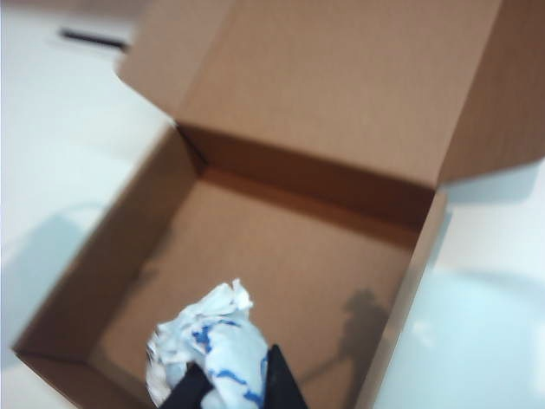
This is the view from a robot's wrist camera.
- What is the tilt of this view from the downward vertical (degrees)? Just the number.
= 34
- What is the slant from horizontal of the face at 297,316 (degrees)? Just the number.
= 0
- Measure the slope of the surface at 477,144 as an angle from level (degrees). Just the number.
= 43
